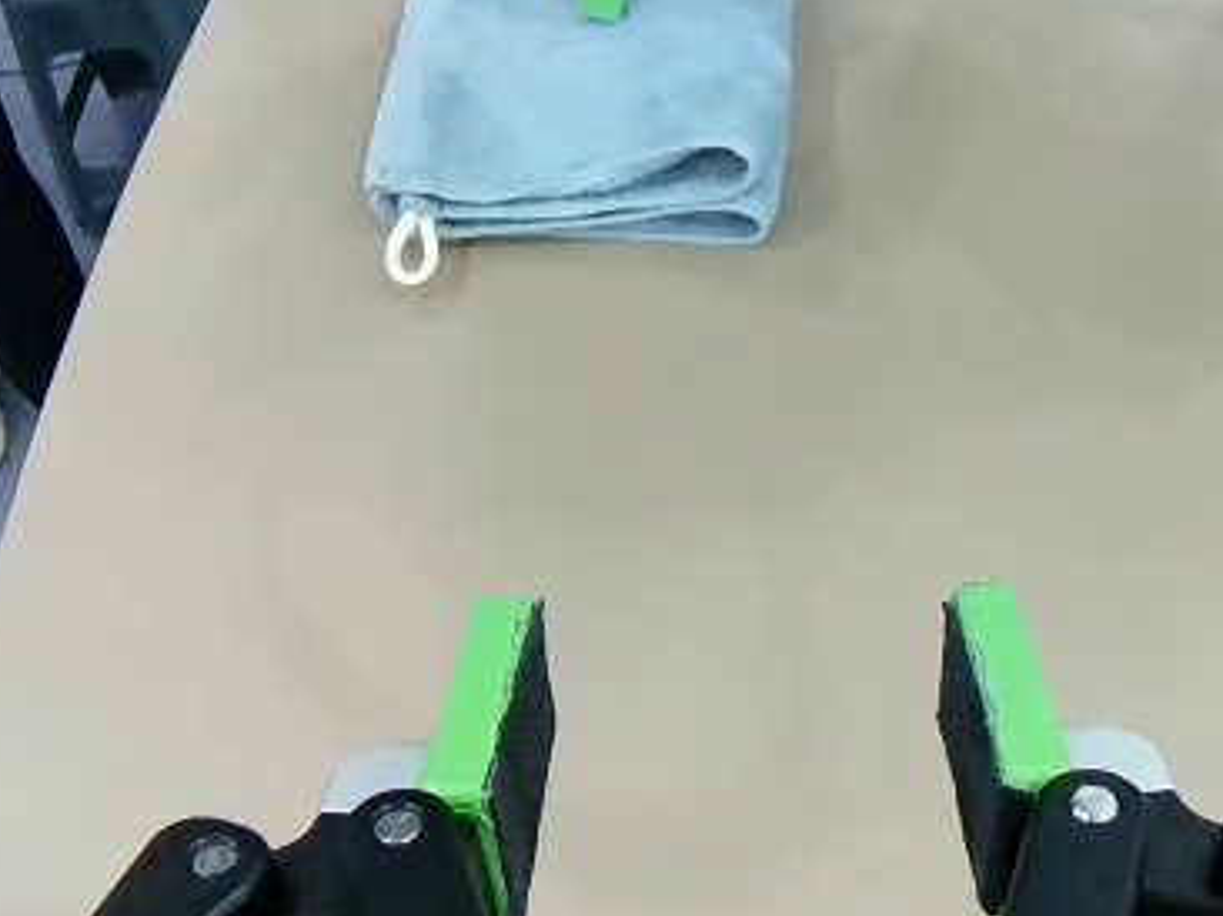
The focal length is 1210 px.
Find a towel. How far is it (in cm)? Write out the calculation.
Location: (529, 122)
Edge pixels: (379, 115), (786, 115)
Size in the image = 786 − 379 = 407 px
True size ≈ 18.2 cm
Depth = focal length × true size / size in the image = 1210 × 18.2 / 407 = 54.1 cm
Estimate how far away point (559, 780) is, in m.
0.39
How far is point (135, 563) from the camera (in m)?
0.42
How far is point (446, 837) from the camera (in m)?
0.10
